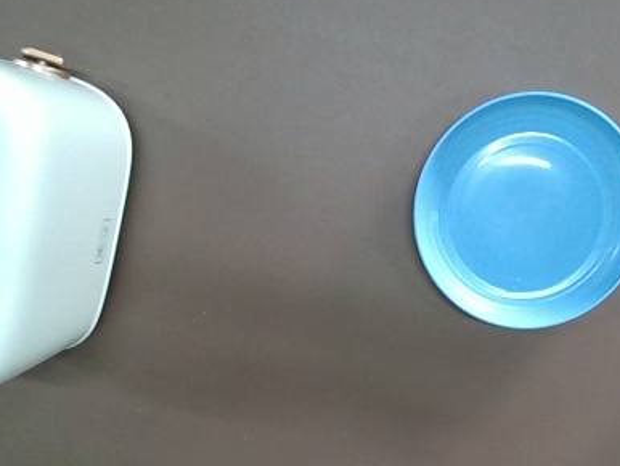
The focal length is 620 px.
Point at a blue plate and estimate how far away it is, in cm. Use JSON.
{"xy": [530, 200], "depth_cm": 54.1}
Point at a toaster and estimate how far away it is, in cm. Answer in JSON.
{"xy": [8, 151], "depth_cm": 37.4}
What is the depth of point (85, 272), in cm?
49.3
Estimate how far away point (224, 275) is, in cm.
55.8
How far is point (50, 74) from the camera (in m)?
0.453
